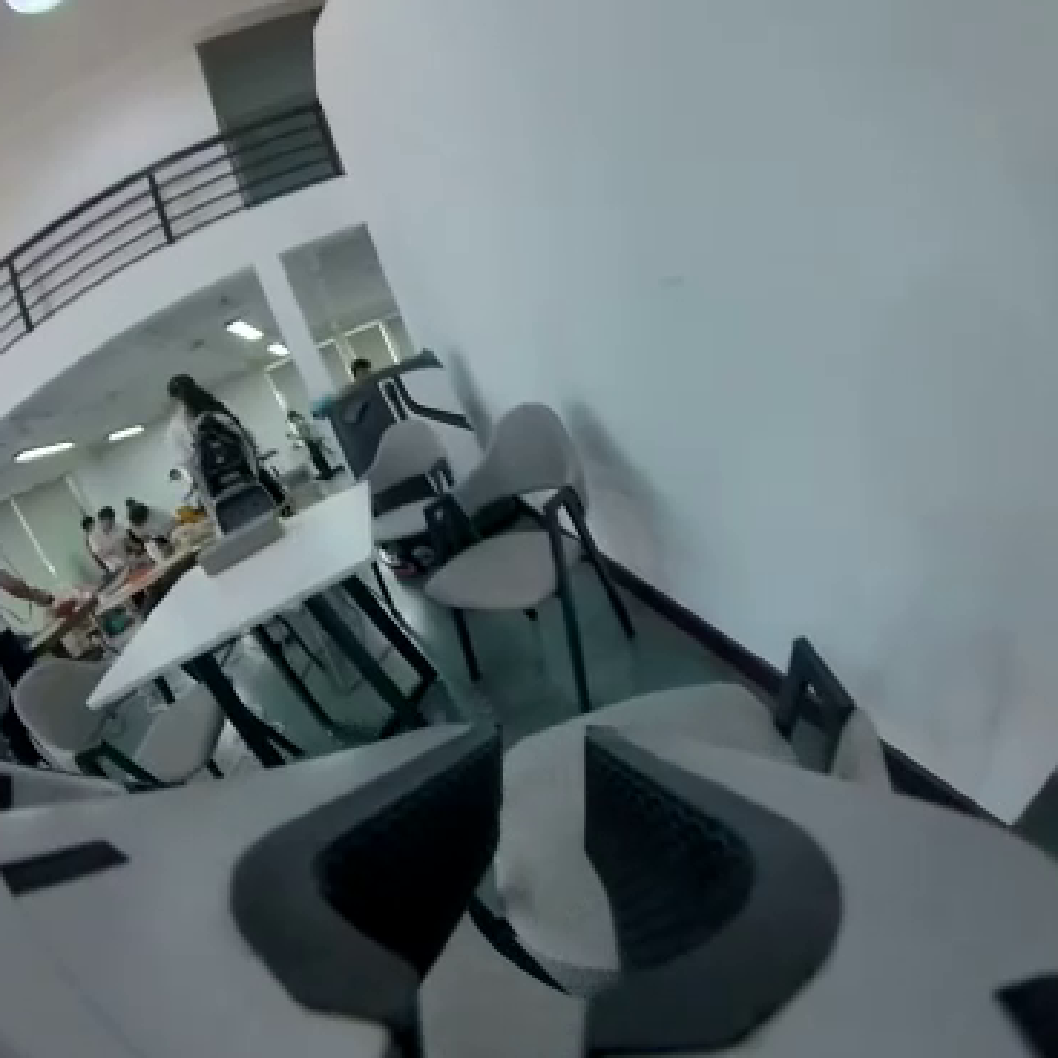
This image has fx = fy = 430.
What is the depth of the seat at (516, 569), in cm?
120.3
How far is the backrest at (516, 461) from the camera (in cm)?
137.4
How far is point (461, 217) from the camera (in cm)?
142.2
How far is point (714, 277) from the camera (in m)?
0.66
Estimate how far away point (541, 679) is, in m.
1.37
